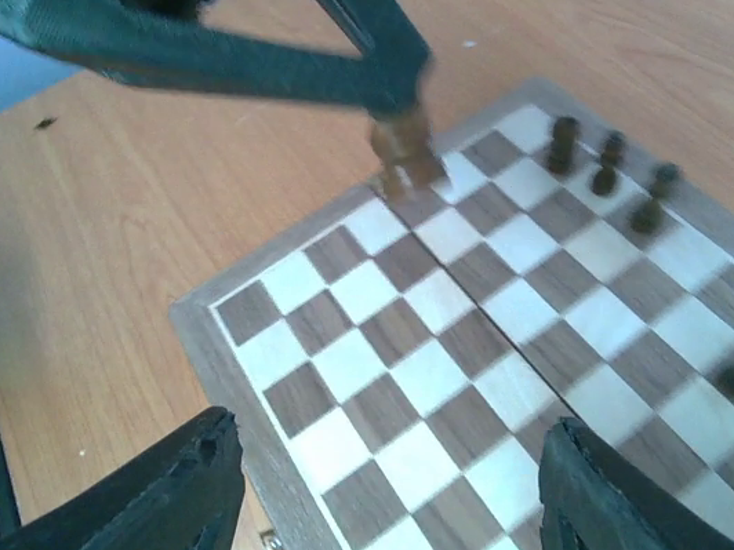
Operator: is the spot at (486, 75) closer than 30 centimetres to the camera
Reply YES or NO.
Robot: NO
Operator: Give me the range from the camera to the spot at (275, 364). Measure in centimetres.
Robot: about 29.4 centimetres
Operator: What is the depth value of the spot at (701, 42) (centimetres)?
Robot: about 38.0 centimetres
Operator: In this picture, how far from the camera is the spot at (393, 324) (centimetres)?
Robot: about 29.1 centimetres
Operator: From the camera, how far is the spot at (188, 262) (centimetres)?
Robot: about 36.6 centimetres
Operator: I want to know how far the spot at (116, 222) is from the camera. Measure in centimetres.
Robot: about 39.6 centimetres
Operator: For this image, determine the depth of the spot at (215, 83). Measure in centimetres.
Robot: about 11.3 centimetres
